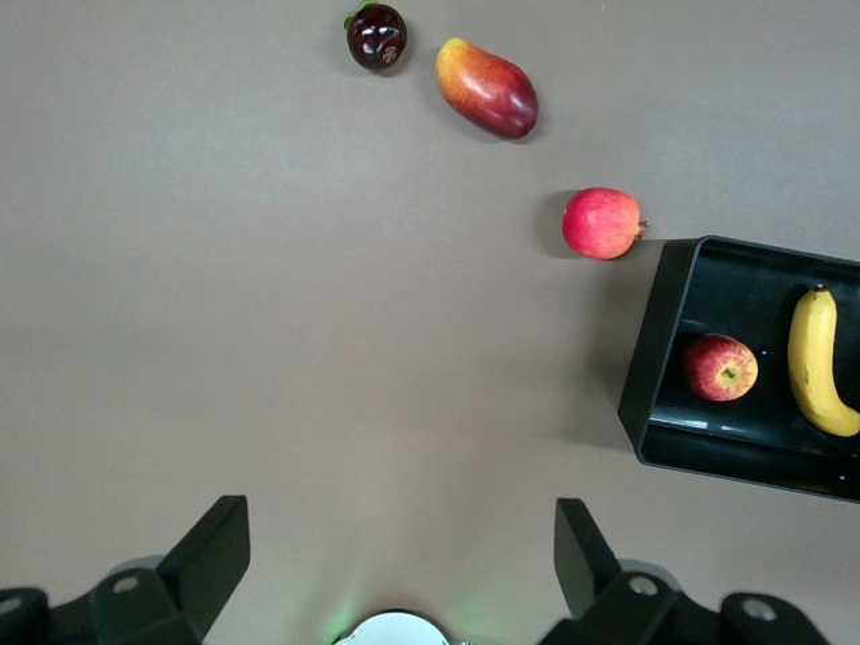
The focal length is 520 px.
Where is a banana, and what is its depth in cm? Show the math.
Pixel: (817, 363)
Edges: (803, 296), (832, 434)
Size in the image = √((832 - 803)² + (434 - 296)²) = 141 px
Real size ≈ 16.5 cm
Depth = focal length · real size / size in the image = 520 · 16.5 / 141 = 60.9 cm
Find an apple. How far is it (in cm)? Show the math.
Pixel: (720, 367)
Edges: (720, 336), (720, 402)
Size in the image = 402 - 336 = 66 px
Real size ≈ 7.2 cm
Depth = focal length · real size / size in the image = 520 · 7.2 / 66 = 56.7 cm
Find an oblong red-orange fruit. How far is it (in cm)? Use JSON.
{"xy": [487, 86], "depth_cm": 51.0}
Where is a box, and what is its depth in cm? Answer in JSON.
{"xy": [651, 363], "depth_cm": 54.8}
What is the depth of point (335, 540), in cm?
69.6
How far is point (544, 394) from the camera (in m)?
0.638
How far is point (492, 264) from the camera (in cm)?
60.3
